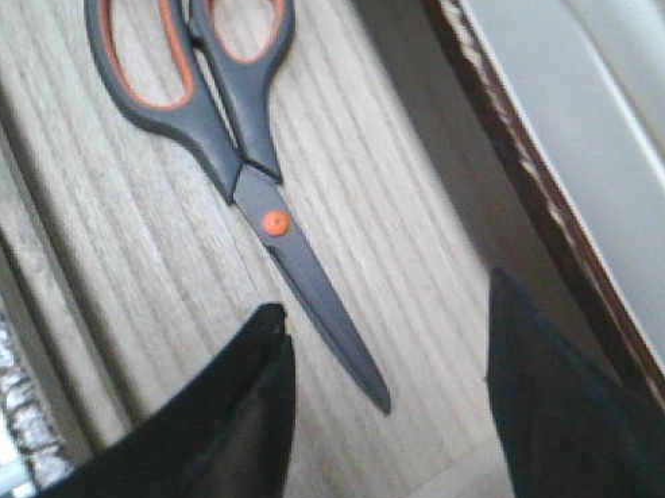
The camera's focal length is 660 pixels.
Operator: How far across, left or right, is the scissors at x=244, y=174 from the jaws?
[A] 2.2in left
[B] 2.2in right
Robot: [A] 2.2in left
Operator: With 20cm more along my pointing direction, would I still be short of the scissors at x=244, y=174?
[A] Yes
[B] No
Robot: [B] No
